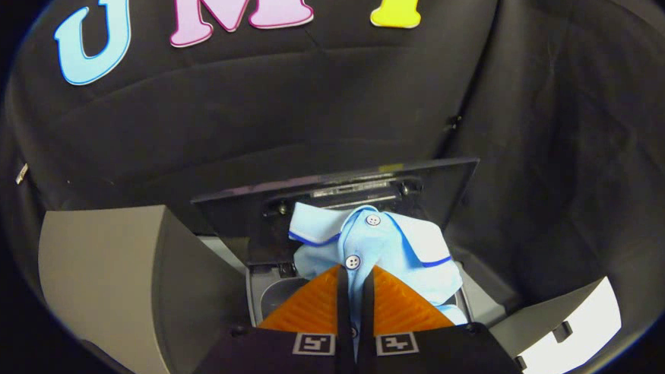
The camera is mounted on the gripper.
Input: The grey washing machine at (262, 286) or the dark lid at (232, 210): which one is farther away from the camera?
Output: grey washing machine
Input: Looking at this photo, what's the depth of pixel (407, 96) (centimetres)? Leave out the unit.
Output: 70.9
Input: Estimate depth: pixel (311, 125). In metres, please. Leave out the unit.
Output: 0.721
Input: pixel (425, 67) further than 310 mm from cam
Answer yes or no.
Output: yes
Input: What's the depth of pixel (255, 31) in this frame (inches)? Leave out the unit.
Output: 18.1
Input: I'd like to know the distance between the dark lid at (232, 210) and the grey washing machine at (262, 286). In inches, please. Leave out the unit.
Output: 8.2
